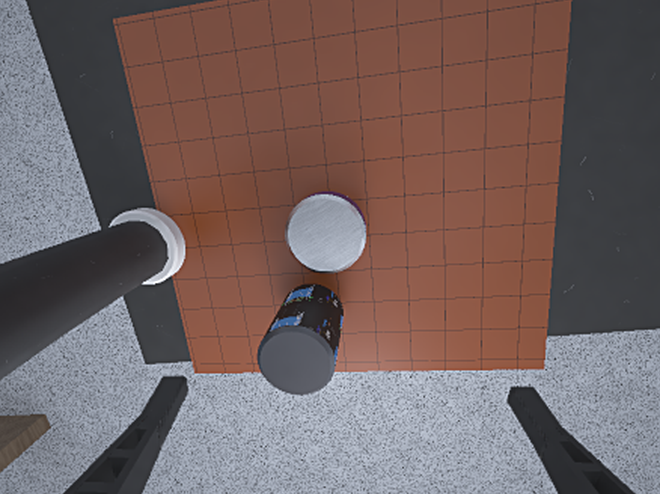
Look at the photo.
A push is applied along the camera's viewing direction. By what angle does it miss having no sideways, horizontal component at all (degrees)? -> 17
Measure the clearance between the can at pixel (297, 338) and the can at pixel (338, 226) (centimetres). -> 2.5
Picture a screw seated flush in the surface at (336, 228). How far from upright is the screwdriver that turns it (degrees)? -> 0
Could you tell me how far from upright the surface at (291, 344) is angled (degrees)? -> 90
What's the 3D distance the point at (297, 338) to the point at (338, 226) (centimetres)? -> 11.8
